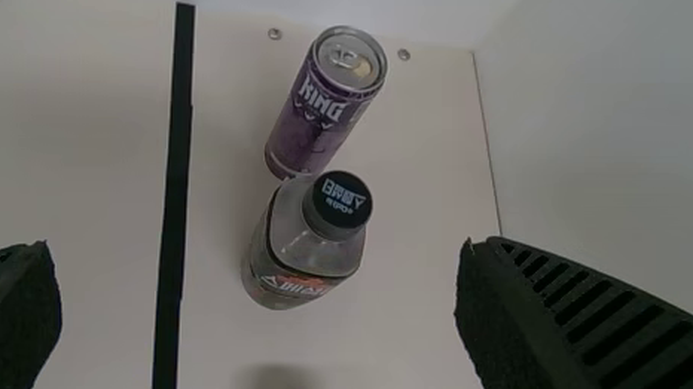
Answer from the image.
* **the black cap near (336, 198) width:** 4 cm
